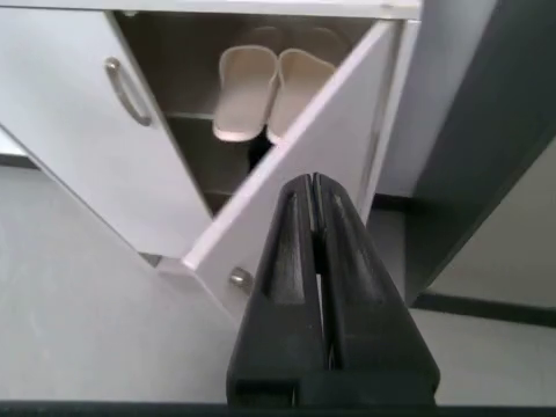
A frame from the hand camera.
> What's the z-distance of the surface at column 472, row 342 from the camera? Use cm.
100.1 cm
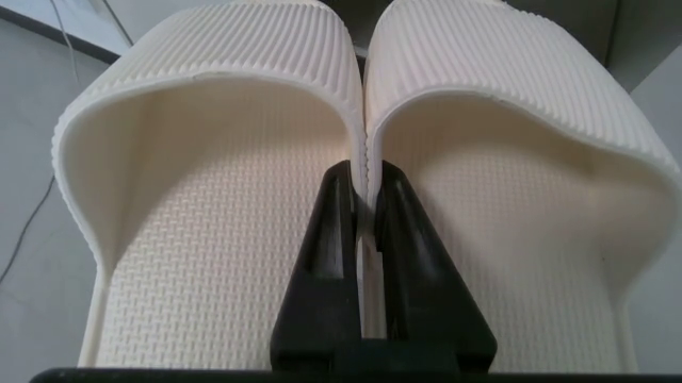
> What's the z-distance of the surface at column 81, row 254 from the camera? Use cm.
105.5 cm
